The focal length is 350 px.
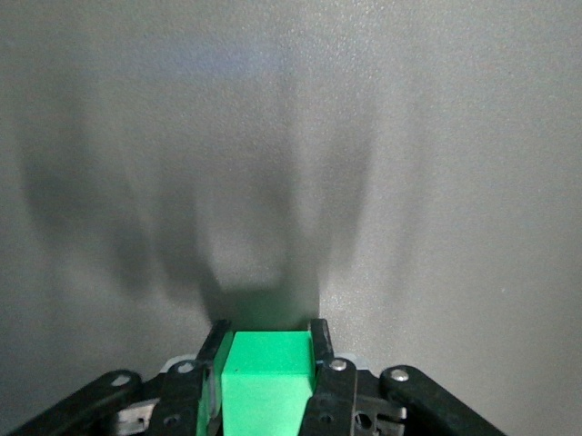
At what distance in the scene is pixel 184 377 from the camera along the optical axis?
11.2 centimetres

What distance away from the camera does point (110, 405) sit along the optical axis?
9.9 centimetres

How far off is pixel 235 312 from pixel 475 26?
0.156m

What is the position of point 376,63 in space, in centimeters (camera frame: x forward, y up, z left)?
(13.7, 6.2, -3.2)

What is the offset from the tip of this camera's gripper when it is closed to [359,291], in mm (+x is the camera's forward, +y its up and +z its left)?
(1, 30, -41)

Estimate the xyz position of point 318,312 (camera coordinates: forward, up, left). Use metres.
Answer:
(0.167, -0.043, -0.012)

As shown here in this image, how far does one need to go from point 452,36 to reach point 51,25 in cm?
14.9

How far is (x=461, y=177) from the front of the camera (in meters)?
0.154

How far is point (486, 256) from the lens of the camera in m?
0.166

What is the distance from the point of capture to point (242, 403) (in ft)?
0.416

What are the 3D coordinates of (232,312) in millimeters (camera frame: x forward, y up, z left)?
(164, -42, 29)

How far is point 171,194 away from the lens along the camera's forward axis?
0.479 ft

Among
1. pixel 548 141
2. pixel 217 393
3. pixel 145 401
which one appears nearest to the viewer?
pixel 145 401

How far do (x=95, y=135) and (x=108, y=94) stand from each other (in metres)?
0.017

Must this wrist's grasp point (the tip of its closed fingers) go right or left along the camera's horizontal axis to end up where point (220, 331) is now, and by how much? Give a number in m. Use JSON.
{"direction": "left", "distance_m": 0.020}

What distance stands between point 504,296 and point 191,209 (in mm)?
155

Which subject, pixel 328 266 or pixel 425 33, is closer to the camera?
pixel 425 33

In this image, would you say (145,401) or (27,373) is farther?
(27,373)

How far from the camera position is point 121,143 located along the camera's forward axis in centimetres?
13.9

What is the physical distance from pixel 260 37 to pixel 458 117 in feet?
0.284

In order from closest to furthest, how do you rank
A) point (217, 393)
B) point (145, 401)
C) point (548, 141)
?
point (145, 401), point (217, 393), point (548, 141)

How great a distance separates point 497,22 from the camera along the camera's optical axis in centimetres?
13.7

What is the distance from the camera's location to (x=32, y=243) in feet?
0.483

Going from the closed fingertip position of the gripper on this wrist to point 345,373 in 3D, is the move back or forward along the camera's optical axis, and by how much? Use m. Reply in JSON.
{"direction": "back", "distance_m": 0.051}

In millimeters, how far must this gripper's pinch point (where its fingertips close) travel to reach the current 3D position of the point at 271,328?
12

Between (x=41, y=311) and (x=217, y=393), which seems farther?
(x=41, y=311)

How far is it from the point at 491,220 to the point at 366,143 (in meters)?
0.069
